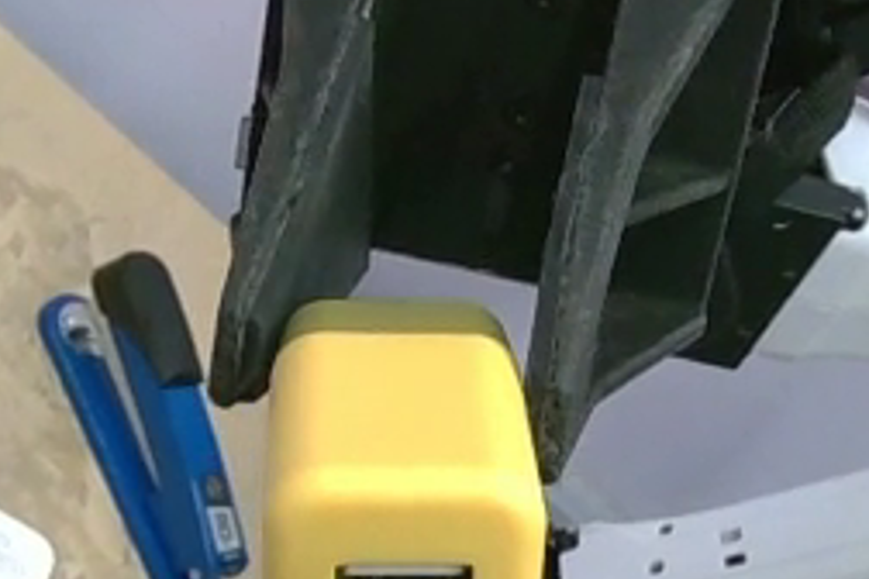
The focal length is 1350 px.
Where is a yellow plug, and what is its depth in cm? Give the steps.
Position in the image: (405, 508)
Opposite edges: (267, 561), (543, 561)
Apparent size = 543 - 267 = 276 px
Real size: about 2.5 cm
Distance from the camera = focal length * real size / apparent size = 1350 * 2.5 / 276 = 12.2 cm
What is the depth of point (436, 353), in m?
0.14
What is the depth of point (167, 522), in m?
0.57
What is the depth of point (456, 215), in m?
0.22
